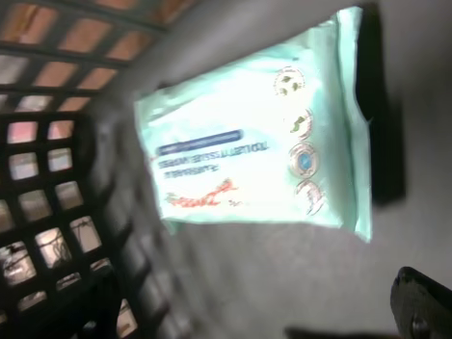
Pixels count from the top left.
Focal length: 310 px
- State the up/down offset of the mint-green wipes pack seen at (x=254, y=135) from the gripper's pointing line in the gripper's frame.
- 29 mm up
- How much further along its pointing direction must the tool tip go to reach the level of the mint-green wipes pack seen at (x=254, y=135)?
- 55 mm
